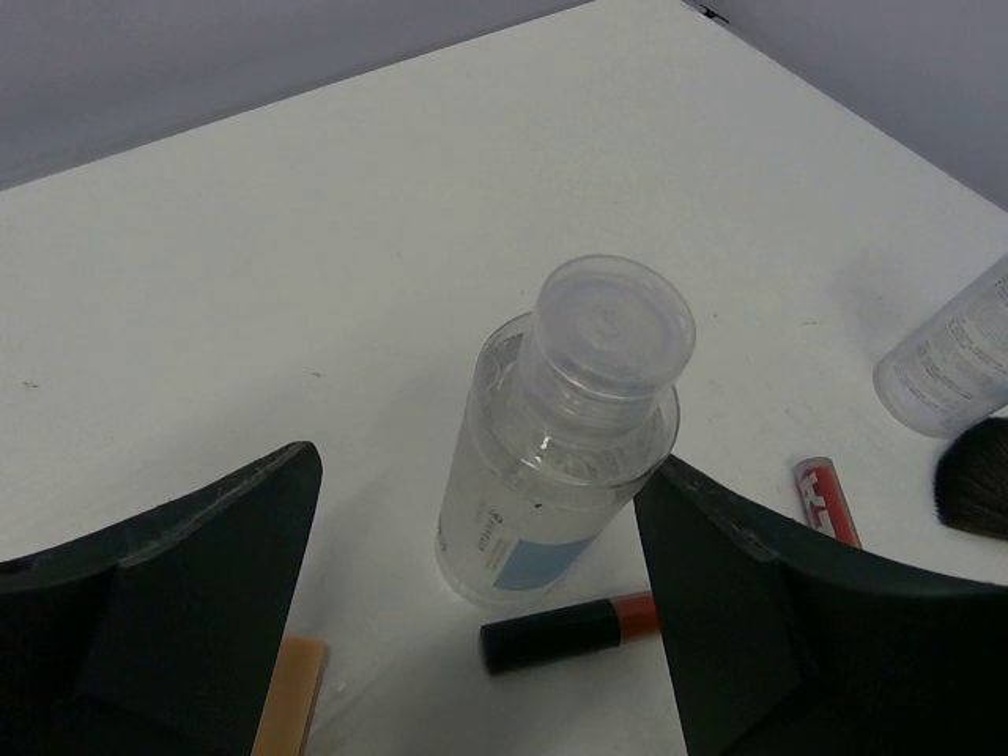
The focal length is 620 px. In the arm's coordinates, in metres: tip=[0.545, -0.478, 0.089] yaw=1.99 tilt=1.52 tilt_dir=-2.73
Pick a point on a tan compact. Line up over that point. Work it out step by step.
Tan compact: at (287, 700)
Going straight down, the gripper lands at: (474, 457)
Offset right in the picture ~ -0.038 m
Offset up in the picture ~ -0.048 m
Picture right, in the arm's axes = (cos(yaw), sin(yaw)) = (cos(1.99), sin(1.99)) = (-0.407, 0.913)
Picture up, in the arm's axes = (-sin(yaw), cos(yaw)) = (-0.913, -0.407)
Move = offset right * picture right + offset up * picture up = -0.038 * (-0.407, 0.913) + (-0.048) * (-0.913, -0.407) = (0.059, -0.015) m
New position = tip + move = (0.545, -0.478) + (0.059, -0.015) = (0.604, -0.493) m
Length of the move = sqrt(0.059**2 + (-0.015)**2) = 0.061 m
Lined up before the move (within 0.02 m)? 0.061 >= 0.02, so no
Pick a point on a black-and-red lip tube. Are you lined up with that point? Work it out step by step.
Black-and-red lip tube: at (567, 629)
Going straight down, the gripper lands at: (474, 457)
Offset right in the picture ~ 0.034 m
Offset up in the picture ~ -0.027 m
Picture right, in the arm's axes = (cos(yaw), sin(yaw)) = (cos(1.99), sin(1.99)) = (-0.407, 0.913)
Picture up, in the arm's axes = (-sin(yaw), cos(yaw)) = (-0.913, -0.407)
Move = offset right * picture right + offset up * picture up = 0.034 * (-0.407, 0.913) + (-0.027) * (-0.913, -0.407) = (0.011, 0.042) m
New position = tip + move = (0.545, -0.478) + (0.011, 0.042) = (0.556, -0.436) m
Length of the move = sqrt(0.011**2 + 0.042**2) = 0.043 m
Lined up (within 0.02 m)? 0.043 >= 0.02, so no
